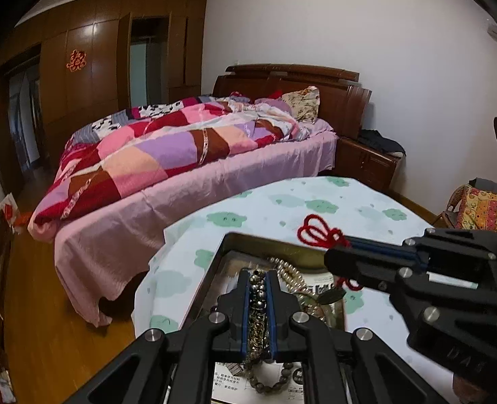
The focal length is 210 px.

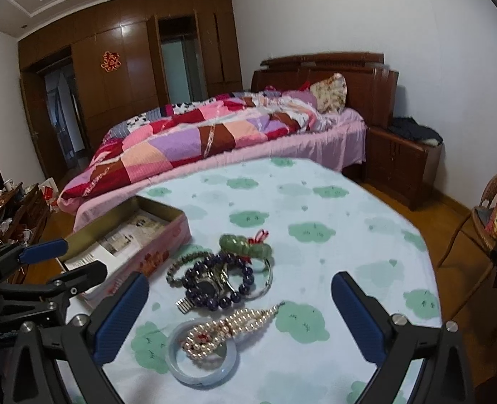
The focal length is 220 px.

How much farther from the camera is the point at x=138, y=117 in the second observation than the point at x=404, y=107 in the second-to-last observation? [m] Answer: 0.63 m
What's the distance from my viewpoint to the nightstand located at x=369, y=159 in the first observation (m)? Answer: About 1.41 m
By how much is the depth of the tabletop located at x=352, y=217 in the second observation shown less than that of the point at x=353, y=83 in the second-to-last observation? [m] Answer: 1.18 m
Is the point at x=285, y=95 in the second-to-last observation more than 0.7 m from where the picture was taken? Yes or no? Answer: Yes
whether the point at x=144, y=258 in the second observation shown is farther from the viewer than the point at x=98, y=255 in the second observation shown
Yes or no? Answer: No
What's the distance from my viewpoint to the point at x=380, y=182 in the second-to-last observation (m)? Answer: About 1.39 m
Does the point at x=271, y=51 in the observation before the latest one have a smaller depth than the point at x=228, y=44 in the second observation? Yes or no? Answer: Yes
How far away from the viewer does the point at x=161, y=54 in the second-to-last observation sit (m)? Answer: About 2.43 m
